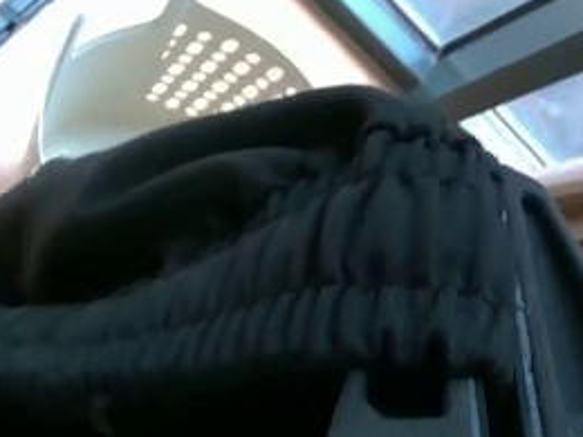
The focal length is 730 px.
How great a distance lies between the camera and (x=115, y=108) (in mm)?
1075

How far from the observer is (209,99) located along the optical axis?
111.4 centimetres

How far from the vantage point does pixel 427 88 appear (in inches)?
52.61

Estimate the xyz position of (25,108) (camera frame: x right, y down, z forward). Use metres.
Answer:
(-0.362, -0.153, 1.091)

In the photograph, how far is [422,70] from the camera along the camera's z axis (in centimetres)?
134.9

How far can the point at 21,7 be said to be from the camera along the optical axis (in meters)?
1.07

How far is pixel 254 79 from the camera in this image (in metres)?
1.05

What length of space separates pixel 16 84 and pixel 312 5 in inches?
19.99

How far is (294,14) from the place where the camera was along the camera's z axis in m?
1.29

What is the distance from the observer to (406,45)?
1341mm

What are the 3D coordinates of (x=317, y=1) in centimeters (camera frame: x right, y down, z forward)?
(4.9, -38.7, 131.0)

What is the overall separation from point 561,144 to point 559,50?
1.176 feet

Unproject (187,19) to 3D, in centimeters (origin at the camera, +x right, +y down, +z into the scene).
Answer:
(-12.5, -24.8, 94.2)

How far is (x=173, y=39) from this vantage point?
38.71 inches
